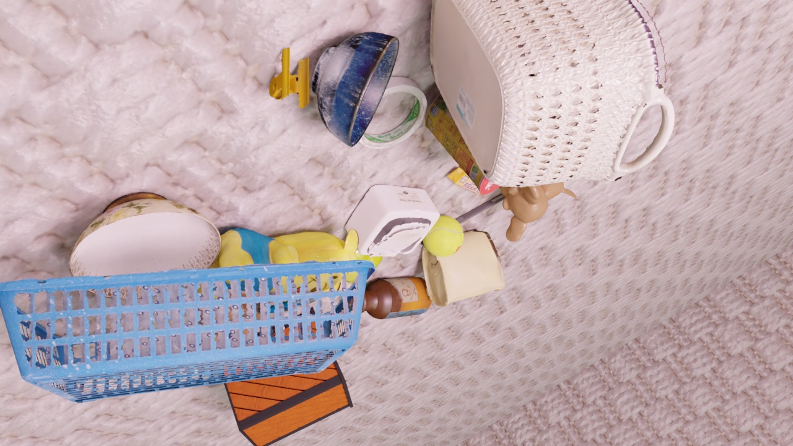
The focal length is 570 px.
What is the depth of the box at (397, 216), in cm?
79.8
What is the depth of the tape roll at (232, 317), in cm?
83.3
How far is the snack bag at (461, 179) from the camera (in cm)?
85.2
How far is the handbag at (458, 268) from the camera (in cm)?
97.1
